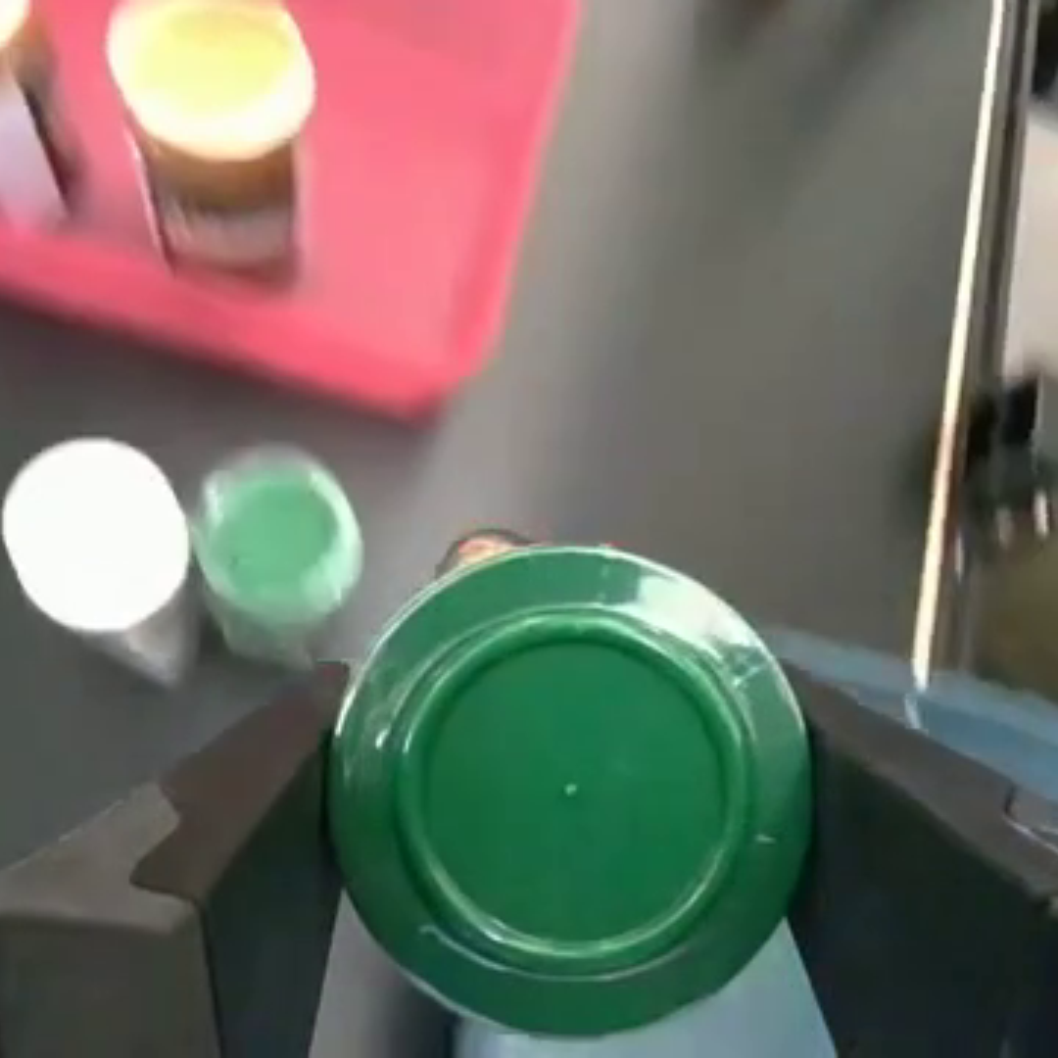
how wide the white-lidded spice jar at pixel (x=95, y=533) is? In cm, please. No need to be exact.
5 centimetres
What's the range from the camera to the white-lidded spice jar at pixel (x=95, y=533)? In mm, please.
258 millimetres
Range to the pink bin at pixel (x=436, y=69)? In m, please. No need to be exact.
0.43 metres
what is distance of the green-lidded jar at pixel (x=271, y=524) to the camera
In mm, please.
264 millimetres
